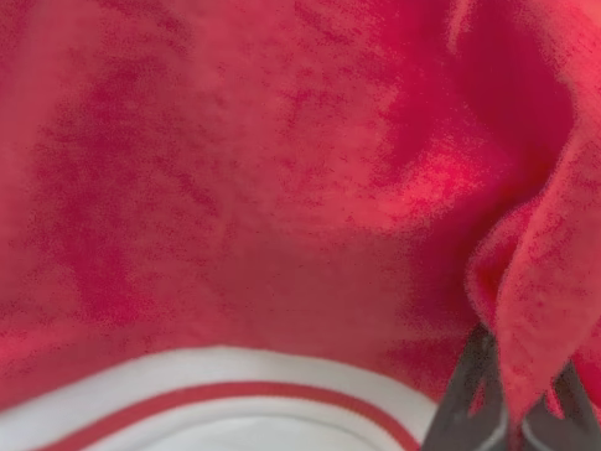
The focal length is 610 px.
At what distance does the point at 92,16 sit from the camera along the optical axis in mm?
117

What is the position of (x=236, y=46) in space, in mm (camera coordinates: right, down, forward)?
(-9, -28, 108)

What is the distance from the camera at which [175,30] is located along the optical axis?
4.43 inches

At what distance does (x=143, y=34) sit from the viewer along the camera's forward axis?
116mm

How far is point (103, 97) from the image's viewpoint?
0.121m

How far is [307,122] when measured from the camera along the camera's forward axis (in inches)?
4.22

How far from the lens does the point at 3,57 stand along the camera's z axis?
129 mm

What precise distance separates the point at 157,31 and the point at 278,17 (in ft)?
0.071

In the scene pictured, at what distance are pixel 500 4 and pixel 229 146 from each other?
0.052 metres

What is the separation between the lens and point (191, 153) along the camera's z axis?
118 millimetres

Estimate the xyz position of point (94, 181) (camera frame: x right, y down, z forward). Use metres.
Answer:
(-0.035, -0.007, 0.127)

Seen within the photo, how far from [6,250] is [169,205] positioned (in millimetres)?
31

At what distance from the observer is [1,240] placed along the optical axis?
130 millimetres

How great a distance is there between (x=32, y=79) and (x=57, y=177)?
17 millimetres

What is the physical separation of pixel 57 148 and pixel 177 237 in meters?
0.025

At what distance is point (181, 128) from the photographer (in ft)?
0.385

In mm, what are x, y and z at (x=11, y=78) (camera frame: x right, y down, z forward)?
(-48, -25, 127)
